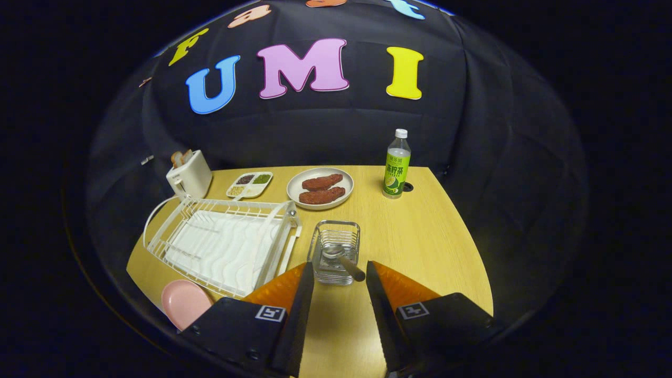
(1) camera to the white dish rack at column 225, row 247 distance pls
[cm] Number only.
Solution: 31.5
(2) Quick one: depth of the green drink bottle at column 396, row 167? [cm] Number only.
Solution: 40.2
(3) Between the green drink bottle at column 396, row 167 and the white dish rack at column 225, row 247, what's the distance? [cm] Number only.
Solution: 46.1
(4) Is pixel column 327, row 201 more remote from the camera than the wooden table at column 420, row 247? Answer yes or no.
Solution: Yes.
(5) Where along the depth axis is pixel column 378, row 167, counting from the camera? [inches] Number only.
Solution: 24.6
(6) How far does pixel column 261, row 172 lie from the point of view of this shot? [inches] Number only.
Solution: 24.5
